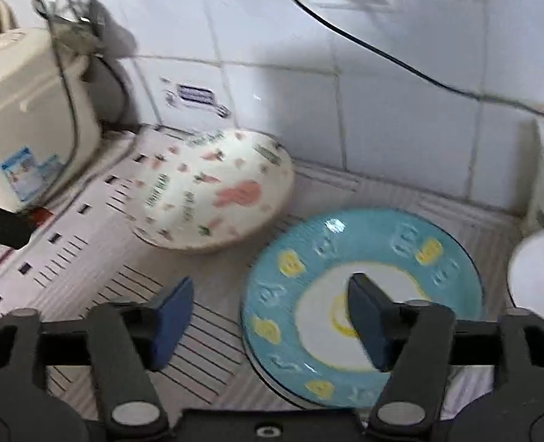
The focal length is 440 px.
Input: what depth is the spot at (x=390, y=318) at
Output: approximately 0.094 m
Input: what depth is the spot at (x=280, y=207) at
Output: approximately 0.472 m
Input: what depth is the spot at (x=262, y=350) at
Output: approximately 0.349 m
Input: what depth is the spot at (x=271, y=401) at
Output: approximately 0.348 m
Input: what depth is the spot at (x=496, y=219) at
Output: approximately 0.433 m
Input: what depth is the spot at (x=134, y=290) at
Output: approximately 0.459 m
